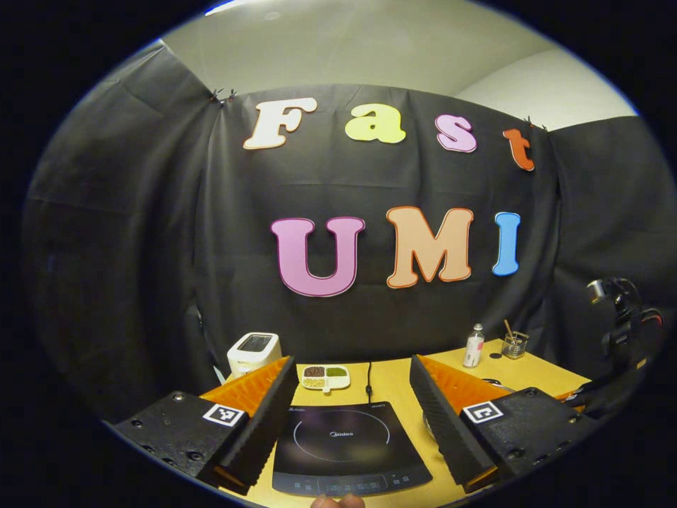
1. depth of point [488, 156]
70.7 cm
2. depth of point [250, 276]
73.7 cm
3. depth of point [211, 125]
70.6 cm
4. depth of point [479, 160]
70.9 cm
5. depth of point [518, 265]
73.9 cm
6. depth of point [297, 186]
72.3 cm
